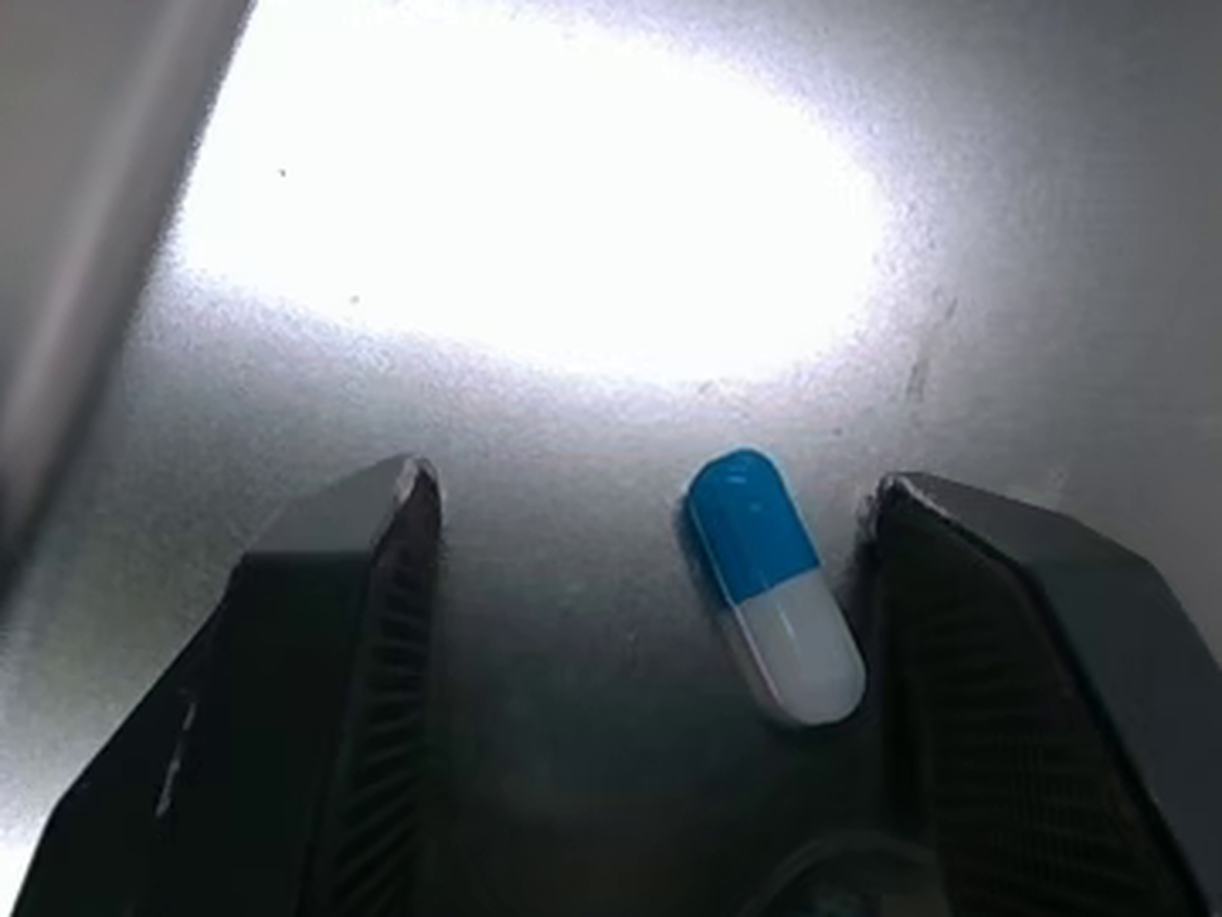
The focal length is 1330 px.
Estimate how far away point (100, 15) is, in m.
0.107
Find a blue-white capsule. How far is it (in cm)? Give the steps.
Pixel: (785, 626)
Opposite edges: (715, 463), (826, 722)
Apparent size = sqrt((826 - 715)^2 + (722 - 463)^2) = 282 px
Real size: about 2.2 cm
Distance = focal length * real size / apparent size = 1330 * 2.2 / 282 = 10.4 cm
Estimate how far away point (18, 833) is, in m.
0.098
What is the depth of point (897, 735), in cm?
10.3
